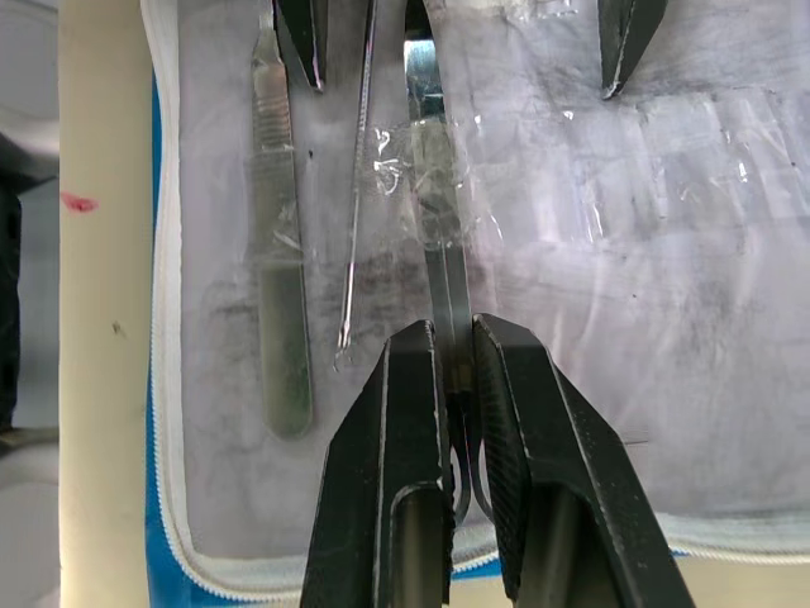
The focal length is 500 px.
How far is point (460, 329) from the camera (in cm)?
10.8
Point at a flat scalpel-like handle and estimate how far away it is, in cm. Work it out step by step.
Location: (281, 253)
Edge pixels: (255, 226), (299, 223)
Span in the image = √((299 − 255)² + (226 − 223)²) = 44 px
True span ≈ 1.1 cm
Distance from the camera = focal length × true span / span in the image = 500 × 1.1 / 44 = 12.5 cm
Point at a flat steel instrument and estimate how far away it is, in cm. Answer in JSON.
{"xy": [432, 189], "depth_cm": 11.7}
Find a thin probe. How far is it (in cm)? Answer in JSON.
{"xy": [358, 165], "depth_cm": 11.9}
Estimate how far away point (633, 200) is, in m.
0.116
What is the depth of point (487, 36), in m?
0.125
